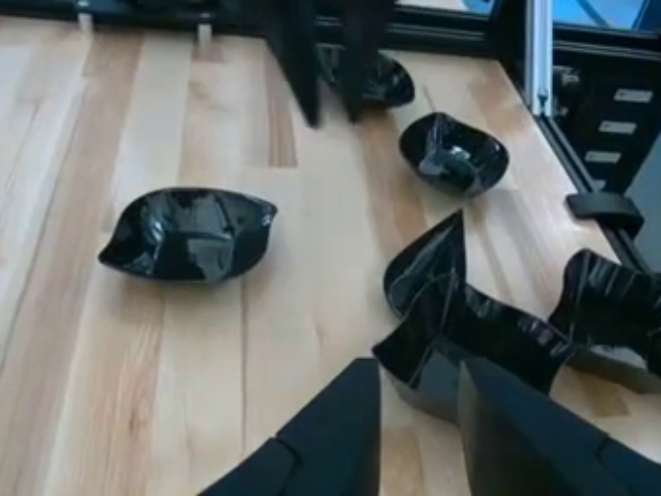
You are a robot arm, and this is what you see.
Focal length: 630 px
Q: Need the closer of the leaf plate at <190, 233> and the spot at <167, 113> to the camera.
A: Should be the leaf plate at <190, 233>.
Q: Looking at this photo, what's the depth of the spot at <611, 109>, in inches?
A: The depth is 28.6 in.
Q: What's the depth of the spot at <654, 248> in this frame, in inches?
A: Roughly 77.5 in from the viewpoint.
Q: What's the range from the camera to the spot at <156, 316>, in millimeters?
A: The spot at <156, 316> sits about 361 mm away.
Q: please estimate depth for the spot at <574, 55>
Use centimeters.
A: Approximately 68.6 cm.
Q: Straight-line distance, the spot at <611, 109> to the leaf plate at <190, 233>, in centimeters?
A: Estimated: 56.3 cm.
